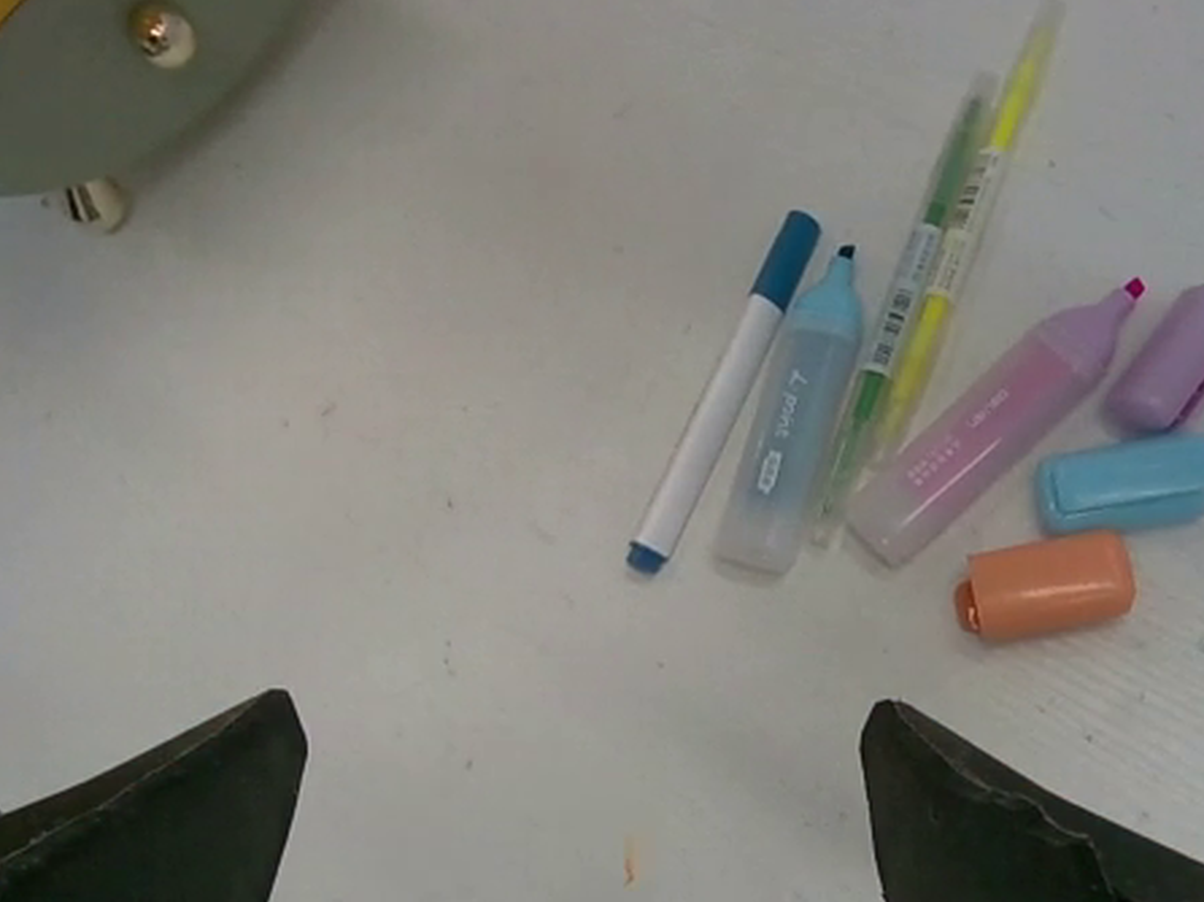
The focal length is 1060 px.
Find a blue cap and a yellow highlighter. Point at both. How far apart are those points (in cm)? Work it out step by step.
Blue cap: pixel (1143, 482), depth: about 27.4 cm
Yellow highlighter: pixel (1021, 87), depth: about 32.1 cm
Difference across the image: about 12.7 cm
Depth difference = 32.1 - 27.4 = 4.7 cm
Total distance = sqrt(difference across the image^2 + depth difference^2) = sqrt(12.7^2 + 4.7^2) = 13.5 cm
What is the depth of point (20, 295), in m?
0.46
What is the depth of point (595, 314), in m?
0.36
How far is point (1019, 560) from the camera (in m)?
0.28
